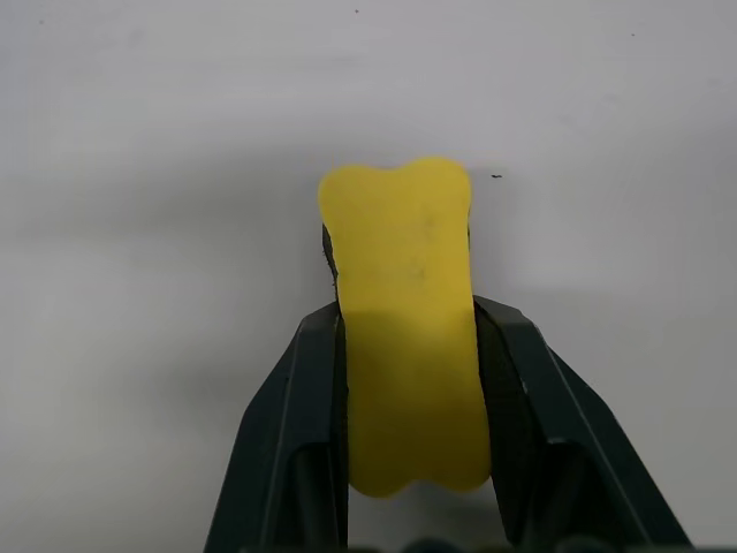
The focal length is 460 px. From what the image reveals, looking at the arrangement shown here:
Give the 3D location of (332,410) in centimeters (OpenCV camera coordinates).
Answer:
(-0.4, 1.9, 6.3)

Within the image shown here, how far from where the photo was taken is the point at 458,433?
0.08 metres

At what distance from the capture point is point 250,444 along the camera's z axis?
0.06 m

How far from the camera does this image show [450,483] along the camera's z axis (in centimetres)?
7.9

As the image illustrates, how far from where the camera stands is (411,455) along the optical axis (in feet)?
0.26

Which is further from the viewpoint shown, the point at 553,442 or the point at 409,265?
the point at 409,265

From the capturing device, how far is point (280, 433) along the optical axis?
0.202 feet

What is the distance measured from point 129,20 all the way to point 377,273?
0.380 feet

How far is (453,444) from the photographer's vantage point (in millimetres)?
80

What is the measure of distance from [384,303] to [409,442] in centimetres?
2.5

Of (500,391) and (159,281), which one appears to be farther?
(159,281)

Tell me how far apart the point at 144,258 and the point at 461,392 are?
0.09 m

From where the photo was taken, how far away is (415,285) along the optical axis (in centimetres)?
8.7

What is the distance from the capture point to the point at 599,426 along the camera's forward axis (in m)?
0.06

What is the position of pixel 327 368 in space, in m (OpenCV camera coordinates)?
(-0.005, 0.014, 0.069)

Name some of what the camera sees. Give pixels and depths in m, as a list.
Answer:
- eraser (405, 334): 0.084 m

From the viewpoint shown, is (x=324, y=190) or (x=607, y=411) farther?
(x=324, y=190)
